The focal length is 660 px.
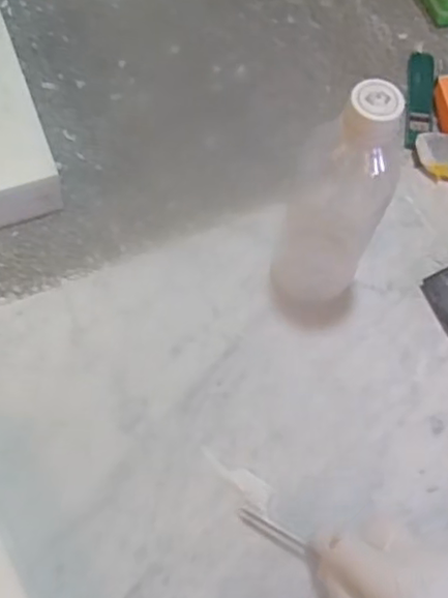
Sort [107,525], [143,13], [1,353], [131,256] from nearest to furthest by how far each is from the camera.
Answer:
[107,525] < [1,353] < [131,256] < [143,13]

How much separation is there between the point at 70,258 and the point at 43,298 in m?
0.043

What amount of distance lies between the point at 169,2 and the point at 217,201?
247 mm

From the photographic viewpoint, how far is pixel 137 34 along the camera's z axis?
66.3 centimetres

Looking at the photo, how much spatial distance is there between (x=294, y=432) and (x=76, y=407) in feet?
0.541

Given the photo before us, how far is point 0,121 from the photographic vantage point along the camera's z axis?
0.546 metres

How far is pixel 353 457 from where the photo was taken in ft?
1.584

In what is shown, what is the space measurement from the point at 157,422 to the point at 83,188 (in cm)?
22.2

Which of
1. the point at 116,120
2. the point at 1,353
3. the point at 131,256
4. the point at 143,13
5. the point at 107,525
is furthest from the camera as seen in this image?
the point at 143,13

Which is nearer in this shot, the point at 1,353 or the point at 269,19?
the point at 1,353

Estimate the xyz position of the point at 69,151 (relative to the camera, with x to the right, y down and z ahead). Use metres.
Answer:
(-0.138, -0.132, 0.594)

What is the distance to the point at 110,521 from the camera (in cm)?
45.8

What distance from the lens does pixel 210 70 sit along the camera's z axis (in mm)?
646

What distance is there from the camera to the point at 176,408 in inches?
19.49

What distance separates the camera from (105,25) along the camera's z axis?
668mm

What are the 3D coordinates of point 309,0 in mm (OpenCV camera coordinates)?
(90, -314, 700)

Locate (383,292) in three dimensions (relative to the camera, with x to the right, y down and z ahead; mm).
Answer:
(129, -5, 534)

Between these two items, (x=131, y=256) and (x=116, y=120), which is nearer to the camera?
(x=131, y=256)

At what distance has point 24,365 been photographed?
50.3 centimetres

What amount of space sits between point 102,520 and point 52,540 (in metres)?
0.036

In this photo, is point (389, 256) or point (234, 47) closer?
point (389, 256)

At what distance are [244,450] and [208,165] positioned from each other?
10.35 inches

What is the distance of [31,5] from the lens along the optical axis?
0.671 meters
